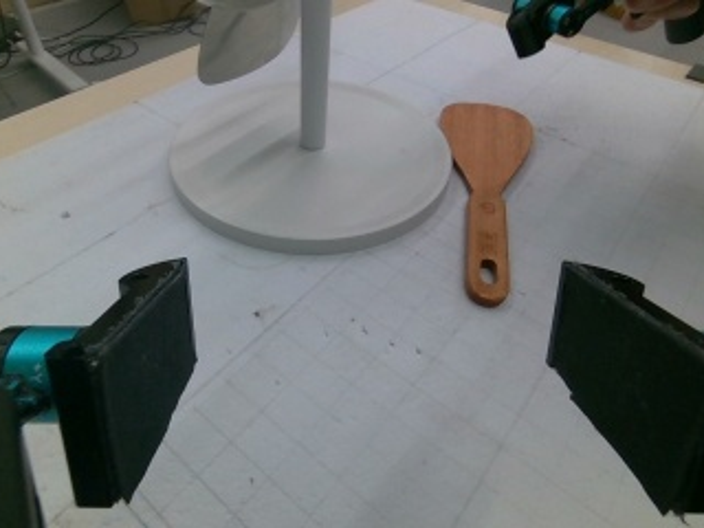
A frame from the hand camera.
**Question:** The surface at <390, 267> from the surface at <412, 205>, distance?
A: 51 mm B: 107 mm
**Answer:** A

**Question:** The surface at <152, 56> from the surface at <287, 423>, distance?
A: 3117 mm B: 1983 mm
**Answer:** B

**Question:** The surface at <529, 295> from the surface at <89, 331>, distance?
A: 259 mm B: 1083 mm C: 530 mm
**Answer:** A

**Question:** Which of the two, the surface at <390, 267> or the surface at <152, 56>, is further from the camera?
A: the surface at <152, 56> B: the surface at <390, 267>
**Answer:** A

